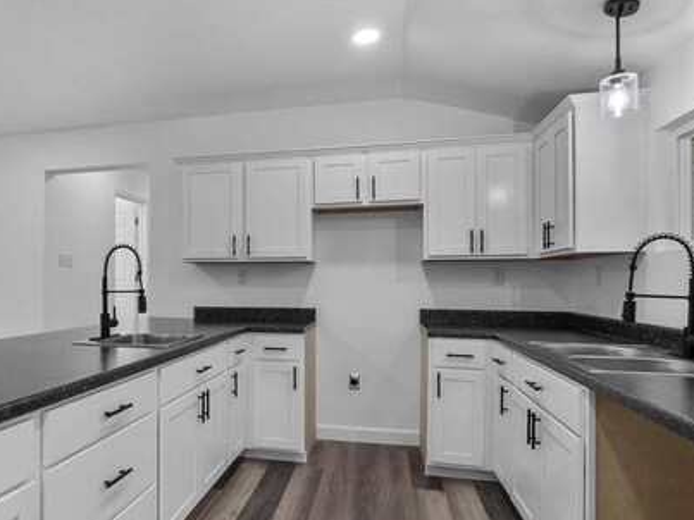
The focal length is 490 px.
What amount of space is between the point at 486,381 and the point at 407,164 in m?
1.49

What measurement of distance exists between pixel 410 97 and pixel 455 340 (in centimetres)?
184

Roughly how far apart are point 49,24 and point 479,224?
2.90 meters

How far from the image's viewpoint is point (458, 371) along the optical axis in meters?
3.14

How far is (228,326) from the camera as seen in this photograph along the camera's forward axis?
130 inches

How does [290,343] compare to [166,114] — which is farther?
[166,114]

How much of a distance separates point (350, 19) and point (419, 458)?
110 inches

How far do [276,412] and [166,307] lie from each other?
142 cm

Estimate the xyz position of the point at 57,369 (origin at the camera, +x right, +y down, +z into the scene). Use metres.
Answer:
(-0.95, 0.36, 1.46)

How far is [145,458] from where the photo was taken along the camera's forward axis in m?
1.77

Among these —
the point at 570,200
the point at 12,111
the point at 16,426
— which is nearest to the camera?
the point at 16,426

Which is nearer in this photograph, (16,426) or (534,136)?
(16,426)

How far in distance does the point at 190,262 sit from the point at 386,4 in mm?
2244

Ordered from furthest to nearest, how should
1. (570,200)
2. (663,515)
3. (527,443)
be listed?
(570,200)
(527,443)
(663,515)

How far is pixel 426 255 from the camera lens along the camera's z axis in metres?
3.51

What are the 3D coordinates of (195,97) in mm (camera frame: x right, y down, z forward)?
(-1148, -1217, 3584)

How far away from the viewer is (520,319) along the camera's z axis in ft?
12.1

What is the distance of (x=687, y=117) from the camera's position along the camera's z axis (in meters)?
2.70

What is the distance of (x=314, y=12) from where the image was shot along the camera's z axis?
2.66 m

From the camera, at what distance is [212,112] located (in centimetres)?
388

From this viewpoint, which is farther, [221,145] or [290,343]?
[221,145]

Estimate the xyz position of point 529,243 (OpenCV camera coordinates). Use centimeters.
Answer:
(115, -10, 344)

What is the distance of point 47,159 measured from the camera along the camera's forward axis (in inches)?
162
